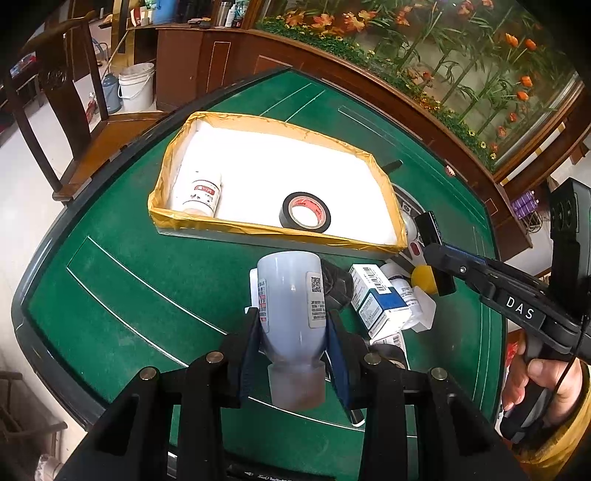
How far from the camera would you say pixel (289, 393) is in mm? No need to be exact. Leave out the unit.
98
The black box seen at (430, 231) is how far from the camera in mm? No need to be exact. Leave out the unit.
164
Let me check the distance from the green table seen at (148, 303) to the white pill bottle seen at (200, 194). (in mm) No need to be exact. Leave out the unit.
117
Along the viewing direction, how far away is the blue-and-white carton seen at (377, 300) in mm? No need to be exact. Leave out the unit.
197
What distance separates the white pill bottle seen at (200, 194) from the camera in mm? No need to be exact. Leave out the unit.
203
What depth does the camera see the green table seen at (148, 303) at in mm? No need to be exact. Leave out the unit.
180
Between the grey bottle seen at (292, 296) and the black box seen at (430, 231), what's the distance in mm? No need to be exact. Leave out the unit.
136
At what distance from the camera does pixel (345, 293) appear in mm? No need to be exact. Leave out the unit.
216
